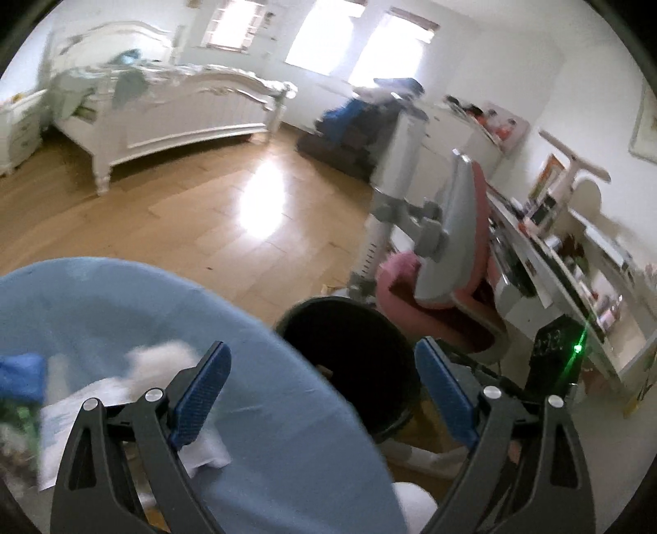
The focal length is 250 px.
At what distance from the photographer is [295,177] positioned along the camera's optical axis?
1.980m

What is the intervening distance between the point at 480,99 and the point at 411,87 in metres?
0.794

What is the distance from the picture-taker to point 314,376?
0.743 ft

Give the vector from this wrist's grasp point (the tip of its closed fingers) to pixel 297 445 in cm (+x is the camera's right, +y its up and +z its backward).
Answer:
(-2.1, -10.6, -4.3)

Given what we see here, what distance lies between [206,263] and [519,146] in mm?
2603

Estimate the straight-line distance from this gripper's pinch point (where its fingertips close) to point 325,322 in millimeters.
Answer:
388

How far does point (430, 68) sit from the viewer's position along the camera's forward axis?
2067mm

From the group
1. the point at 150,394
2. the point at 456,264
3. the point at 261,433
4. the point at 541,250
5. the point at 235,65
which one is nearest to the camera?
the point at 150,394

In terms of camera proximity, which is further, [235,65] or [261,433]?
[235,65]

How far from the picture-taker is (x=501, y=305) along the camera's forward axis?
36.4 centimetres

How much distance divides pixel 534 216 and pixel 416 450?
3.278ft

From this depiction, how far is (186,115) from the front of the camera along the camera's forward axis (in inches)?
49.04

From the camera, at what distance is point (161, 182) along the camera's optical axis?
1.247m

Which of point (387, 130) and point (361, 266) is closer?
point (361, 266)

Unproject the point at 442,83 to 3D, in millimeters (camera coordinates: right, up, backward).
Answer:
(1379, 2209, -2085)

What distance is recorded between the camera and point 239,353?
21.0cm

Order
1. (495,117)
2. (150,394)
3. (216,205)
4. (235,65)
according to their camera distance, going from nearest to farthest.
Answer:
(150,394) → (216,205) → (495,117) → (235,65)

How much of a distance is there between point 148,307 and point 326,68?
3.677 m

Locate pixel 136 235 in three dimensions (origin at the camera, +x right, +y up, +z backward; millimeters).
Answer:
(-850, 173, -919)

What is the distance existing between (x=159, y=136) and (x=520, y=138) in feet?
9.409

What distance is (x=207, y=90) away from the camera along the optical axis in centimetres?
123.8

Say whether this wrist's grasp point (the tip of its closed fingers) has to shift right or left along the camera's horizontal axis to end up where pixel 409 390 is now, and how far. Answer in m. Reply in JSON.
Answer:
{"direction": "right", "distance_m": 0.157}

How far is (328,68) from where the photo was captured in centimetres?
257.3

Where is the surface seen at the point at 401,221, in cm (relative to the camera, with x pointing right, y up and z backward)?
(21.0, 14.2, -65.2)

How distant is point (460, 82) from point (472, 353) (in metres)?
2.980

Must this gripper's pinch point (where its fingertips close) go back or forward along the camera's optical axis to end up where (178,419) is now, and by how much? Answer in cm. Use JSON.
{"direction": "back", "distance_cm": 7.1}

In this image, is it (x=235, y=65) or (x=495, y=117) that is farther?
(x=235, y=65)
